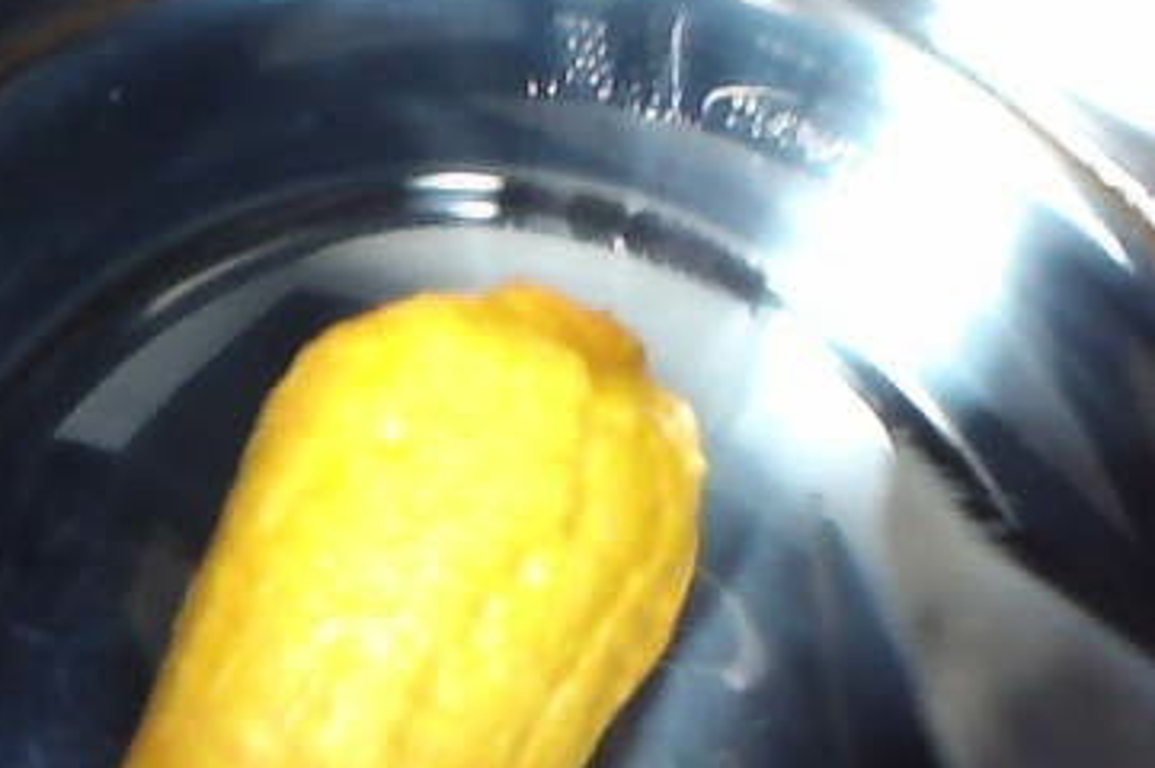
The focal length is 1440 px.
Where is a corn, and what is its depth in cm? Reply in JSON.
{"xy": [407, 670], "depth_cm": 11.1}
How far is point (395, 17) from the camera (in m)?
0.15
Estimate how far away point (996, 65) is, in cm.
12.8
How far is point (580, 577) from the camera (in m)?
0.11
